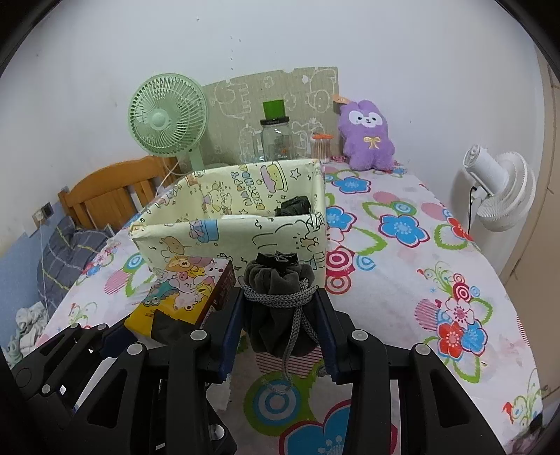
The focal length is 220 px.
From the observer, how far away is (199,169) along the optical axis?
565mm

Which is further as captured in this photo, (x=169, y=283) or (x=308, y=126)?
(x=308, y=126)

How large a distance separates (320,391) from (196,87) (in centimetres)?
54.6

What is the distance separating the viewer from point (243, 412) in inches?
5.05

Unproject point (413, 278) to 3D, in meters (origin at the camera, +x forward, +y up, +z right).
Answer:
(0.209, -0.043, 0.154)

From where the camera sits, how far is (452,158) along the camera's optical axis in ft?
1.754

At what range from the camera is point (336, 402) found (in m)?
0.126

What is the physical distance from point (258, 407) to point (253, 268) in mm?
117

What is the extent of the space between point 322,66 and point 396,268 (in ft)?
1.874

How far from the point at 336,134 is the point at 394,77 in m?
0.276

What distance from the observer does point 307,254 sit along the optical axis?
170 mm

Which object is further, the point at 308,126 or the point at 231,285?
the point at 308,126

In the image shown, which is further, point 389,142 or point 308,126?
point 308,126

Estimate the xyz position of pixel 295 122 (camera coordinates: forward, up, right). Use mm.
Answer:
(570, 347, 50)

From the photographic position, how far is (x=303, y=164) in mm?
272

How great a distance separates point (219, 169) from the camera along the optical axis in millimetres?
293

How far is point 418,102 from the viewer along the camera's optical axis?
1.502 feet
